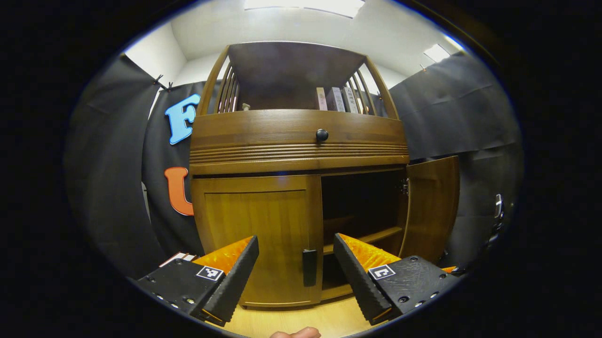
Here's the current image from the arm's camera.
the spot at (282, 219) observed depth: 11.4 inches
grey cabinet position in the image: no grey cabinet visible
camera range to the round black knob: 11.7 inches
the spot at (203, 122) depth estimate: 10.4 inches
